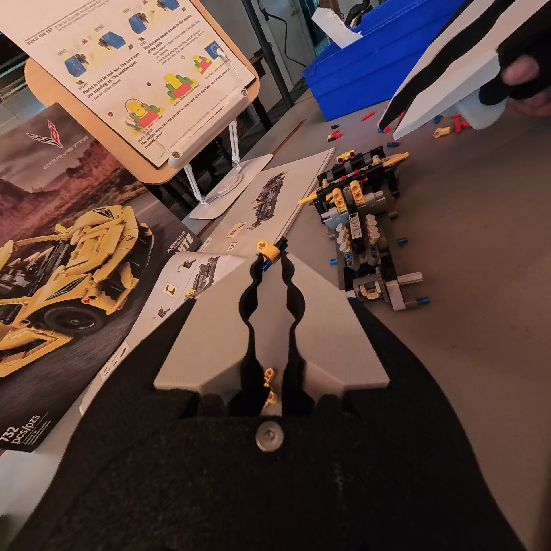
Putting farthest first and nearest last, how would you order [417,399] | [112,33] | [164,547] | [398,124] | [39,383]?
[112,33]
[39,383]
[398,124]
[417,399]
[164,547]

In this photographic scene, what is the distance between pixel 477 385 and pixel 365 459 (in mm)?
129

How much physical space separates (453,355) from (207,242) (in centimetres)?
39.1

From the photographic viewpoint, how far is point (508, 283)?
15.2cm

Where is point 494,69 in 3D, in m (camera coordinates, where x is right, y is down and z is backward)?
(0.137, -0.129, -0.145)

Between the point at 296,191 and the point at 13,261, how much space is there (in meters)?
0.387

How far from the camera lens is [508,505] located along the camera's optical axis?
10.2 cm

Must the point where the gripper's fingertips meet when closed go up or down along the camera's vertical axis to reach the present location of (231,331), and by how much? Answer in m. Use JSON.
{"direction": "down", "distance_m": 0.034}

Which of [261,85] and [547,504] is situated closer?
[547,504]

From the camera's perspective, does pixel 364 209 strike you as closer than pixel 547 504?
No

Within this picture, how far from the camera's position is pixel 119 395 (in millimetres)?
61

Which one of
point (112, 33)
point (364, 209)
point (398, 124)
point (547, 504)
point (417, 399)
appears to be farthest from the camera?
point (112, 33)

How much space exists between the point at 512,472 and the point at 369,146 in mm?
377

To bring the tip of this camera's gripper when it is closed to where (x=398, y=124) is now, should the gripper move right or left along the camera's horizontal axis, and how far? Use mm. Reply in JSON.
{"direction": "right", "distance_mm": 96}

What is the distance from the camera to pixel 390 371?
2.65 inches

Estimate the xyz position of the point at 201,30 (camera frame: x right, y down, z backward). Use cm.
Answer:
(-14.0, -46.1, -43.5)

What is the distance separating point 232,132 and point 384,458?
0.606 m

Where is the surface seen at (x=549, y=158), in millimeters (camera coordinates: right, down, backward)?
(226, -96, -190)

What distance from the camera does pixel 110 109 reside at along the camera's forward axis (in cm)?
37.6

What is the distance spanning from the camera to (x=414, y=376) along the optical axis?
66mm

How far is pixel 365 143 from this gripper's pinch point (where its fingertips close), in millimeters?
320

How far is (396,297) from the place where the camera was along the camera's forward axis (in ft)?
0.558

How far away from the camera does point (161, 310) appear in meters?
0.350

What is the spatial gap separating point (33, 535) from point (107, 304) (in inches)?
14.88

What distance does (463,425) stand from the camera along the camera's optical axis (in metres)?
0.123

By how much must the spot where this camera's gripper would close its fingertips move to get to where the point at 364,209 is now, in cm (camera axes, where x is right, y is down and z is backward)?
(8.2, -4.7, -6.2)
